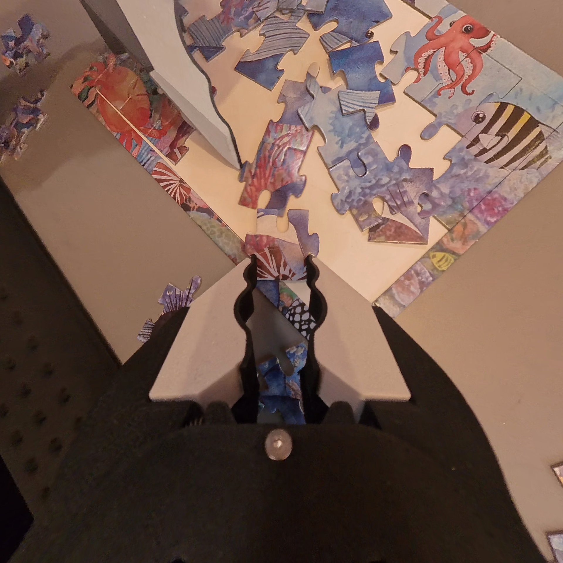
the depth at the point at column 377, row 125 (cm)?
15.4
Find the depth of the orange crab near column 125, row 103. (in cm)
18.6
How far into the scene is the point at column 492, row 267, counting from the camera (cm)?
13.9
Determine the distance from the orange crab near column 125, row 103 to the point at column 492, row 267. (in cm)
28.4
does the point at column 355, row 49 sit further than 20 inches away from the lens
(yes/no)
No.
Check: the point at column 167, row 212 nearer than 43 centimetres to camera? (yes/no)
Yes.
